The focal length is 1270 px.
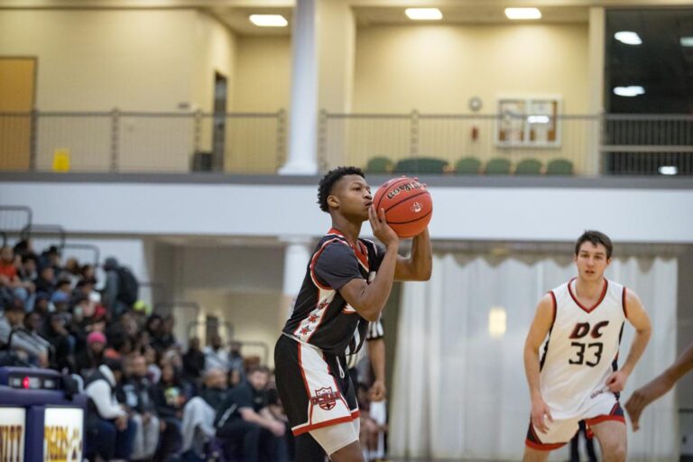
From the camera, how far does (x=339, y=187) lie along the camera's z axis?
6.00 m

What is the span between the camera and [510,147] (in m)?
25.3

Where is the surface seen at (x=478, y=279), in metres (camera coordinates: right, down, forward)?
(2.23, 0.82, 21.48)

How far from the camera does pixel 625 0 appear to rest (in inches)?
950

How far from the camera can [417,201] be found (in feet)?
19.7

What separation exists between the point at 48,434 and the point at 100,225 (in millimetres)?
15177

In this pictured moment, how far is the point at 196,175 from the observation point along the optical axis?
73.5ft

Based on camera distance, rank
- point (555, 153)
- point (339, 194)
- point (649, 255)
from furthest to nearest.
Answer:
point (555, 153), point (649, 255), point (339, 194)

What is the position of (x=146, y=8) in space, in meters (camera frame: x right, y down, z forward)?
(-4.03, -4.49, 25.66)

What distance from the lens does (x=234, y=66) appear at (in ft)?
90.9

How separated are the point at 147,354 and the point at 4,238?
3.83m

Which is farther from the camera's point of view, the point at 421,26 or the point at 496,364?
the point at 421,26

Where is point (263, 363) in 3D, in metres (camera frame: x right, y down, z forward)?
(-1.79, 2.84, 27.27)

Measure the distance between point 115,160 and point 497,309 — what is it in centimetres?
827

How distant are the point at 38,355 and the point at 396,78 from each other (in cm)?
1433

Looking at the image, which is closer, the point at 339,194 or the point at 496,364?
the point at 339,194

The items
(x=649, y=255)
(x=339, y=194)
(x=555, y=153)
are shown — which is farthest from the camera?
(x=555, y=153)

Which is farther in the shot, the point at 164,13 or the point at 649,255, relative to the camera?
the point at 164,13

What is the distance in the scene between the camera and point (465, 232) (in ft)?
70.2

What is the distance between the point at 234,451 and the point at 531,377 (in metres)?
8.45

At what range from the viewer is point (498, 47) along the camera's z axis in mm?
26172

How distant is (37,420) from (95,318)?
10646 mm

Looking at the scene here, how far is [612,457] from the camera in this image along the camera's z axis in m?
7.41
